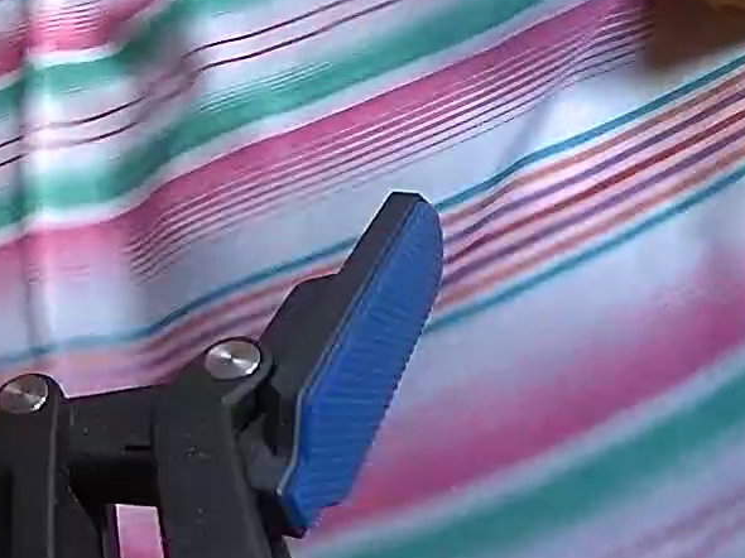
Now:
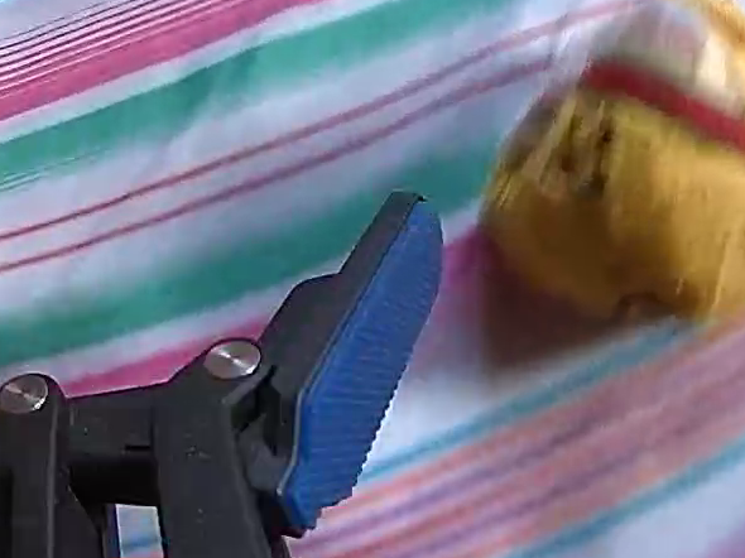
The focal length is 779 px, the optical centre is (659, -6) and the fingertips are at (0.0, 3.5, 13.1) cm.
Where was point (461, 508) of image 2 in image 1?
[636, 165]
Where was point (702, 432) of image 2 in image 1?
out of view
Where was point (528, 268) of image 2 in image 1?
out of view
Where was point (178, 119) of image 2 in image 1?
out of view
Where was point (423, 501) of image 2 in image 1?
[603, 165]
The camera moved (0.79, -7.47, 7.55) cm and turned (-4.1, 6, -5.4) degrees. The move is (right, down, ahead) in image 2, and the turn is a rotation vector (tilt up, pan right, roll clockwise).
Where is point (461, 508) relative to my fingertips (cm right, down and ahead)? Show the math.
Match in image 1: (636, 165)
Lens distortion: too large to triangulate
Depth ~ 13.0 cm
Right of the camera ~ -4.0 cm
Down from the camera ~ 10.5 cm
From the fingertips = (right, down, depth) - fingertips = (-4.0, 10.5, 13.0) - (0.0, 3.5, 13.1) = (-4.0, 7.0, -0.1) cm
Between the fingers? no
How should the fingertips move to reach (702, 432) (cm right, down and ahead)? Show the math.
Match in image 1: out of view, so can't triangulate
Depth ~ 14.7 cm
Right of the camera ~ 0.9 cm
Down from the camera ~ 9.3 cm
From the fingertips = (right, down, depth) - fingertips = (0.9, 9.3, 14.7) - (0.0, 3.5, 13.1) = (0.9, 5.8, 1.6) cm
Between the fingers? no
